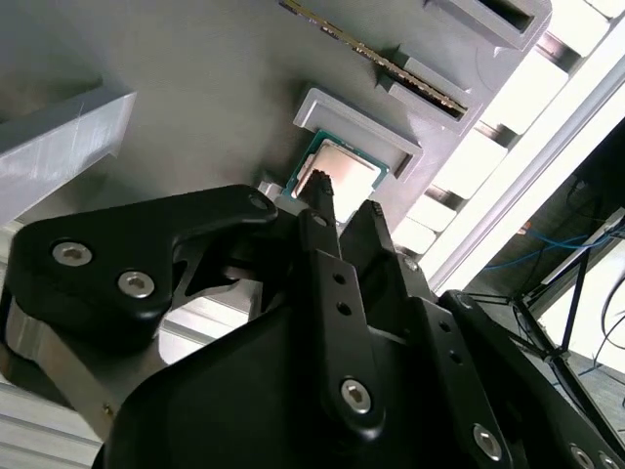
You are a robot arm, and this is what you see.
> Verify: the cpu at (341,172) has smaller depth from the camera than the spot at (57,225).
No
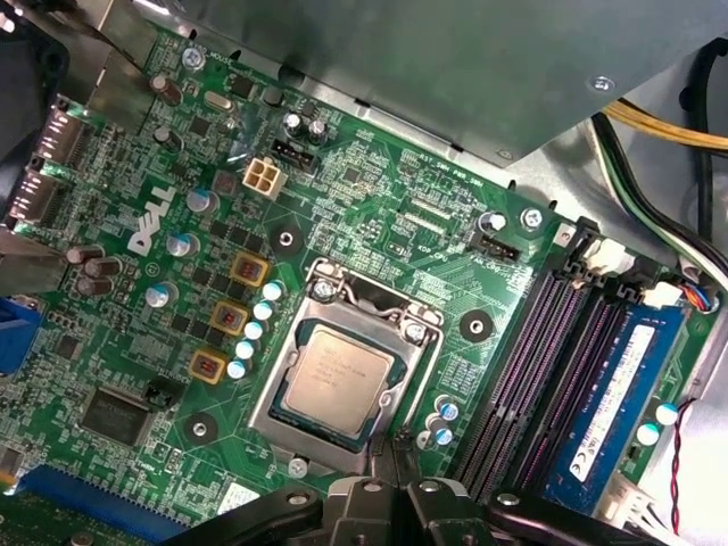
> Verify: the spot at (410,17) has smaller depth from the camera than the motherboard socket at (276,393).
Yes
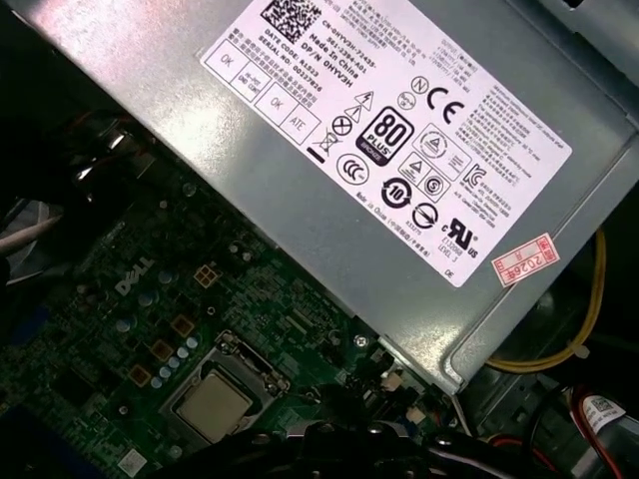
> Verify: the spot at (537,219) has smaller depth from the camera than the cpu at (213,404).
Yes
